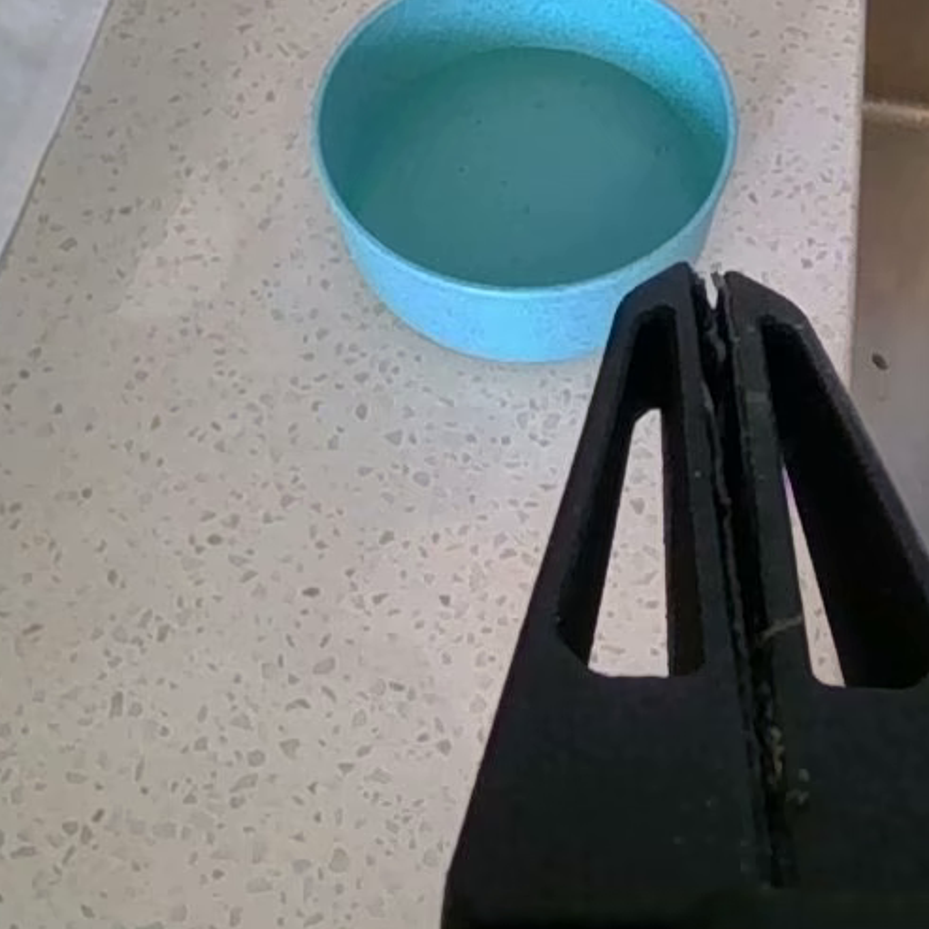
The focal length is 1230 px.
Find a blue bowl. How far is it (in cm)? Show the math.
Pixel: (526, 95)
Endpoints: (371, 288), (669, 7)
Apparent size = √((669 − 371)² + (288 − 7)²) = 410 px
Real size ≈ 11.9 cm
Distance from the camera = focal length × real size ÷ apparent size = 1230 × 11.9 ÷ 410 = 35.7 cm
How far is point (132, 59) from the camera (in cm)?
39.6
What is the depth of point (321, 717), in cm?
30.0
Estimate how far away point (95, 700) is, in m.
0.300
